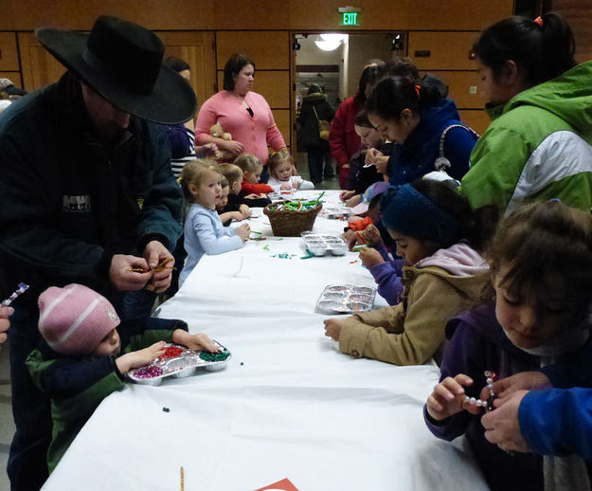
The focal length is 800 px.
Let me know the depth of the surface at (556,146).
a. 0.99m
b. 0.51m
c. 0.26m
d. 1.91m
d.
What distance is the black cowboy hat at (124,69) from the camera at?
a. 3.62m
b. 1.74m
b.
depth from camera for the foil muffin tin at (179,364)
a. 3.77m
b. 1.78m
b.
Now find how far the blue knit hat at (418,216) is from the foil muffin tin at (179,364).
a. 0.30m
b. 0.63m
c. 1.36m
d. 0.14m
b.
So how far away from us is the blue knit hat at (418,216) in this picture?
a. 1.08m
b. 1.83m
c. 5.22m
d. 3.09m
b.
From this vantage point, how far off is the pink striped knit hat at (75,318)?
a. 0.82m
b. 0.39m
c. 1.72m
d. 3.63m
c.
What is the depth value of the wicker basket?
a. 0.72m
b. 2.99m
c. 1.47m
b.
